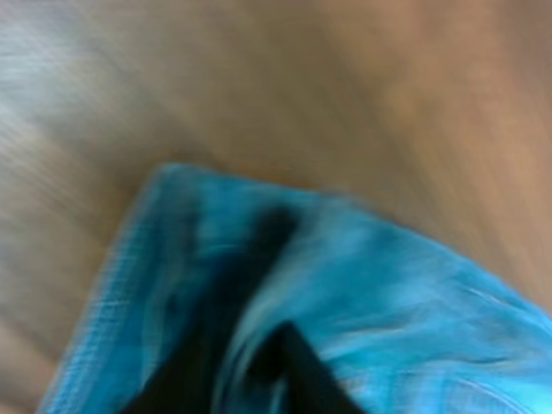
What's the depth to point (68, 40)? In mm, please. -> 115
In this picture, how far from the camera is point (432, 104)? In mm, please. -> 209
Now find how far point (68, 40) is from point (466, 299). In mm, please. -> 261
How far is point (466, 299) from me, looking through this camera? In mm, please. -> 252
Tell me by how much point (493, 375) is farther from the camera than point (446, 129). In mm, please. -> 74
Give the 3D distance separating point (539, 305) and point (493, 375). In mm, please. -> 72
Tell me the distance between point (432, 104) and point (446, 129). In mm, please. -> 19
